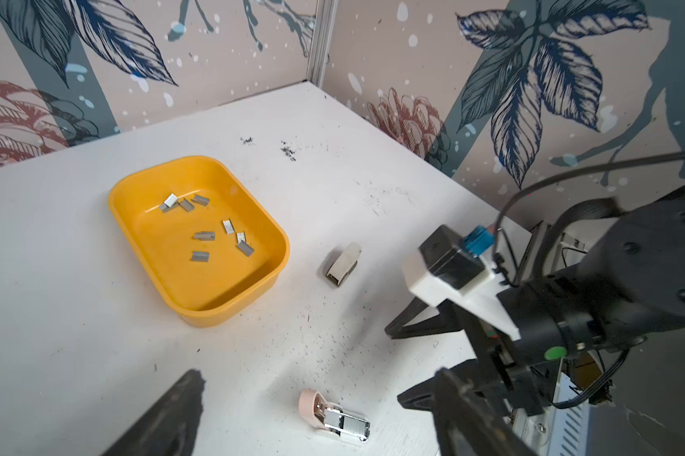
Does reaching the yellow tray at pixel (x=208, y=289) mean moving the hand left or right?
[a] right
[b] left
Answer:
b
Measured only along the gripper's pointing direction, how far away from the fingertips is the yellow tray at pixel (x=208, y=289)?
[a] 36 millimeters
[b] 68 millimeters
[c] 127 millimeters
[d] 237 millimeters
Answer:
d
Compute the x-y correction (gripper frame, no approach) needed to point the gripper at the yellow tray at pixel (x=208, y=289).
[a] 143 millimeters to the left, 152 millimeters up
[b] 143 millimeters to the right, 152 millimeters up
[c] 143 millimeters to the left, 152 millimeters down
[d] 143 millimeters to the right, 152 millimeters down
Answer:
c
